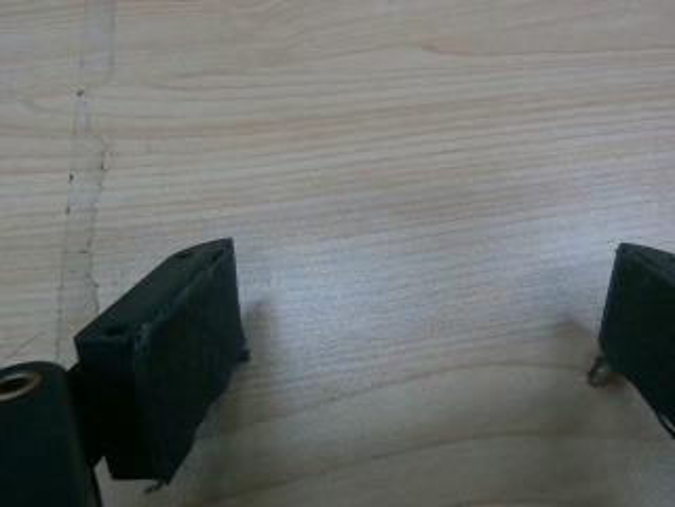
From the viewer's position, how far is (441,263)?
0.355 feet

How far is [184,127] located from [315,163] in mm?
40

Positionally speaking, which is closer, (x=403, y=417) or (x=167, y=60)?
(x=403, y=417)

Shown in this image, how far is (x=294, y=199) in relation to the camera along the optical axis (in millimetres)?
119

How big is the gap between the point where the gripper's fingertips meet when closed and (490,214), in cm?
2.5

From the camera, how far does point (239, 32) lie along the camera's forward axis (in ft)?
0.49

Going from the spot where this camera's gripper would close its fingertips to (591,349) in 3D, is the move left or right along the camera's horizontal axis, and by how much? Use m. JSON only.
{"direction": "right", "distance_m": 0.035}

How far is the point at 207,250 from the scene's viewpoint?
8.5 centimetres

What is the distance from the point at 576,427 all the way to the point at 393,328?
0.04 metres

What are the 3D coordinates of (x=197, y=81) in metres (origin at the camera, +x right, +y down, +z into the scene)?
(-0.042, -0.052, 0.141)

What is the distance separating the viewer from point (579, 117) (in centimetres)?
12.5

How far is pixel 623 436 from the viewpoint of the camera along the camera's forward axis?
0.09 metres

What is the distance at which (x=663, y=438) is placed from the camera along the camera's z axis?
8.7 cm

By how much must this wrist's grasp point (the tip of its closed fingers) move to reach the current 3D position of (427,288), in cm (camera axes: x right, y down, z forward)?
(0.0, 0.2, -0.6)

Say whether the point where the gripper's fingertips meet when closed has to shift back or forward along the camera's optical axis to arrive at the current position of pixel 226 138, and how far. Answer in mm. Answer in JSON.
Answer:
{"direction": "forward", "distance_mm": 19}

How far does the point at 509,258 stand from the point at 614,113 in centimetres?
6.0

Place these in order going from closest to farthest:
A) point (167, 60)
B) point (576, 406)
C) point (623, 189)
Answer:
point (576, 406), point (623, 189), point (167, 60)

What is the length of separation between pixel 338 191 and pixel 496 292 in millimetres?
47

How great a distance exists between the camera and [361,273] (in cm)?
10.9

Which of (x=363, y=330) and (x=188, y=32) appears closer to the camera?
(x=363, y=330)

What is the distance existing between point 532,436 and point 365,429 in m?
0.03

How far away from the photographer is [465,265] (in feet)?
0.35

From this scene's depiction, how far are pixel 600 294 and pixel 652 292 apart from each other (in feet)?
0.11

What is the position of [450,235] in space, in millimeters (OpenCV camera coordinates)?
(28, -4, 111)

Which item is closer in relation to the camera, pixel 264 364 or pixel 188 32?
pixel 264 364

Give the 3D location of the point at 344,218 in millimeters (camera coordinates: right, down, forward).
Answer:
(2, -9, 116)

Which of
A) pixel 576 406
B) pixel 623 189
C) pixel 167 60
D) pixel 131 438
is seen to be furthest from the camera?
pixel 167 60
